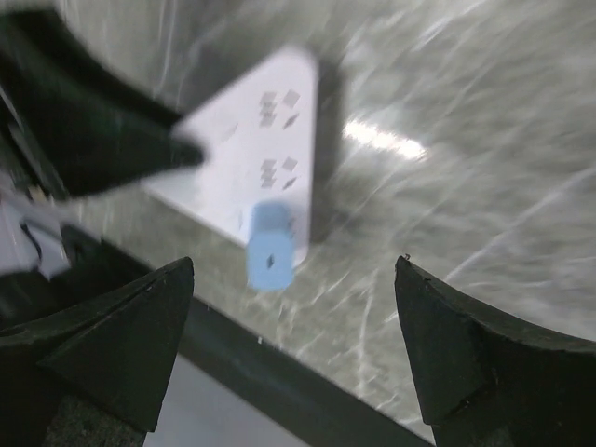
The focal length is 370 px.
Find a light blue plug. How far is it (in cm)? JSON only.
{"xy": [270, 250], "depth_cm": 21.9}
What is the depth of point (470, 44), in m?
0.191
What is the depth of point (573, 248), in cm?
20.4
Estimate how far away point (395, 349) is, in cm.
30.1
